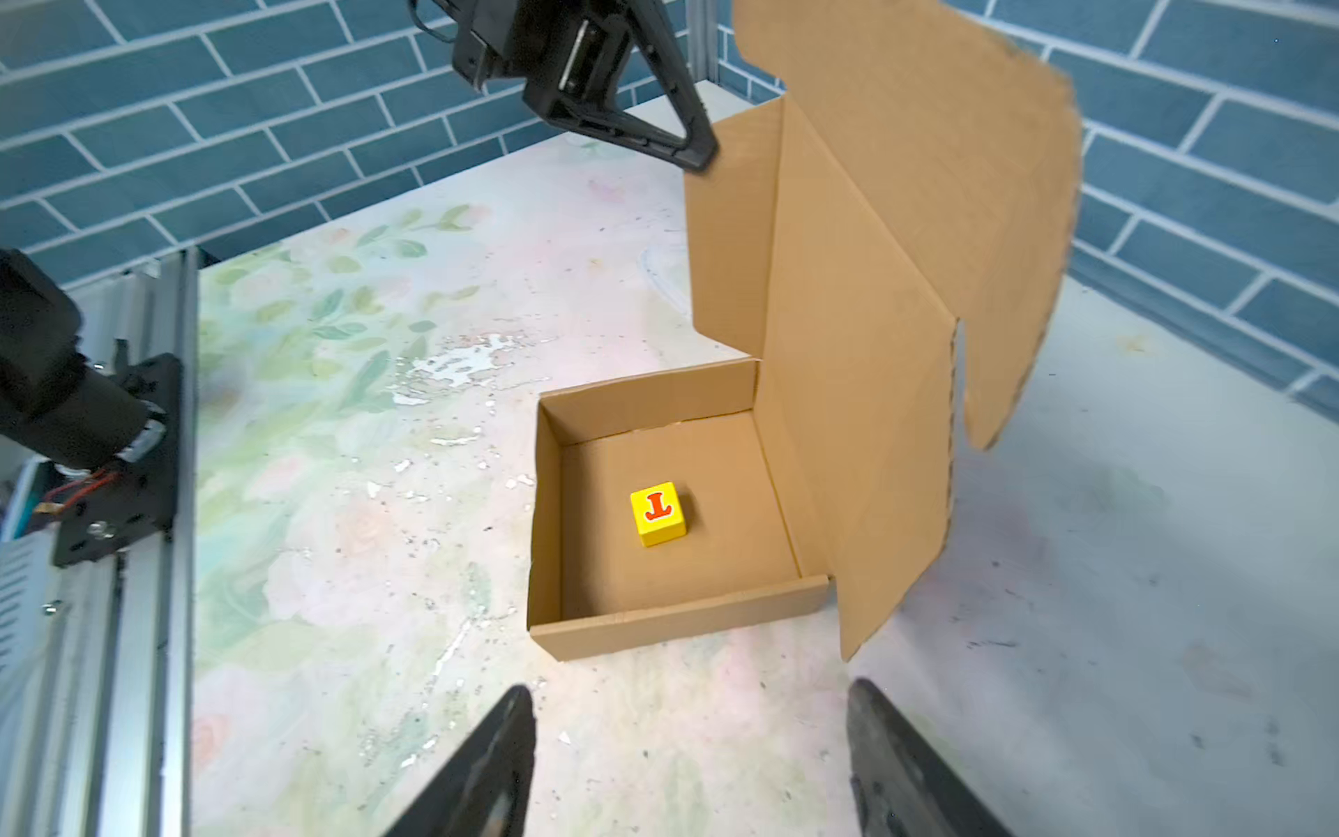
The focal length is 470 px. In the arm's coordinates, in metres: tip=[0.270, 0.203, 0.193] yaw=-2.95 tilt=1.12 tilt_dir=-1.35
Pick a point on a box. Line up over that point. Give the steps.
Box: at (886, 199)
Going straight down, the gripper lands at: (700, 778)
Offset right in the image ≈ 0.062 m
Offset up in the image ≈ 0.115 m
Image right, in the arm's axes = (cos(yaw), sin(yaw)) = (cos(-2.95), sin(-2.95)) = (-0.982, -0.190)
Image up, in the arm's axes = (-sin(yaw), cos(yaw)) = (0.190, -0.982)
Move = offset right · image right + offset up · image up = 0.062 · (-0.982, -0.190) + 0.115 · (0.190, -0.982) = (-0.039, -0.125) m
Goal = tip + move = (0.270, 0.203) + (-0.039, -0.125) = (0.231, 0.078) m
Length of the move = √((-0.039)² + (-0.125)²) = 0.131 m
Already lined up (within 0.02 m)? 0.131 ≥ 0.02, so no
